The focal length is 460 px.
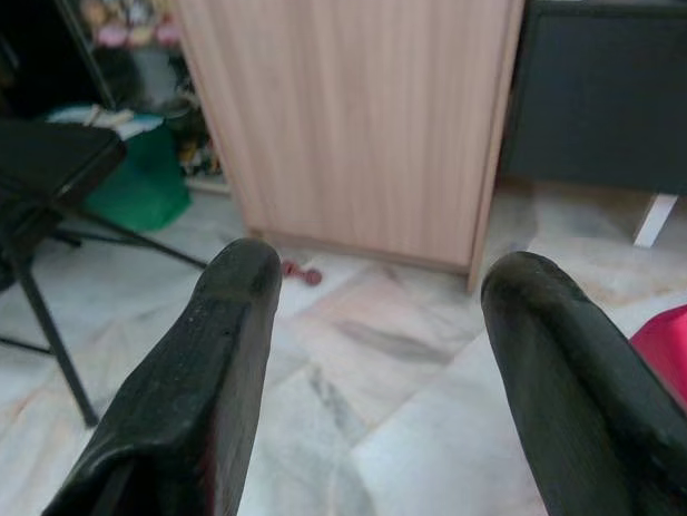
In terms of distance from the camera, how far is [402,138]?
0.80 m

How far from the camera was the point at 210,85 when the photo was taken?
33.85 inches

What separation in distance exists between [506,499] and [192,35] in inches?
37.14

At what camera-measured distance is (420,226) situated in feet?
3.06

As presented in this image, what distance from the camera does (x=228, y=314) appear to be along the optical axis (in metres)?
0.07

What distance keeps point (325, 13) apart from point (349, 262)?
0.58 m

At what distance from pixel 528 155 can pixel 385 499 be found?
70.0 centimetres

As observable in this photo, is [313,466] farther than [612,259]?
No

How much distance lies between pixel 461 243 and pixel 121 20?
3.445ft

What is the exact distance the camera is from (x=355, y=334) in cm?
96.6

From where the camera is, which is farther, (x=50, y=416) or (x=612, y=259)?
(x=612, y=259)

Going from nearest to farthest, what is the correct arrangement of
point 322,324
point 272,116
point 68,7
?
point 272,116 < point 322,324 < point 68,7

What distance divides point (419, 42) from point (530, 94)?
283mm

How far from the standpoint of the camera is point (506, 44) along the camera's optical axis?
2.084 feet

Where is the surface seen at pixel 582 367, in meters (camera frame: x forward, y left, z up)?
(0.064, -0.034, -0.016)

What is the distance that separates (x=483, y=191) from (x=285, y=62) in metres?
0.42

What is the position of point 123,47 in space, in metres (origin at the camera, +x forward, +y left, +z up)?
(1.191, 0.581, 0.555)

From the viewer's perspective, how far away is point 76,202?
31.45 inches

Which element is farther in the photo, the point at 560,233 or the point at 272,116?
the point at 560,233

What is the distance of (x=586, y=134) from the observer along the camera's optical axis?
851 millimetres

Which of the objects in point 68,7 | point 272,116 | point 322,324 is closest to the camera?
point 272,116

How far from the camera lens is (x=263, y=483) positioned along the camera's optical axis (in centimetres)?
76.8

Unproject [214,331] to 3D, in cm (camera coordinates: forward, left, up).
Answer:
(6.7, 1.9, -1.1)
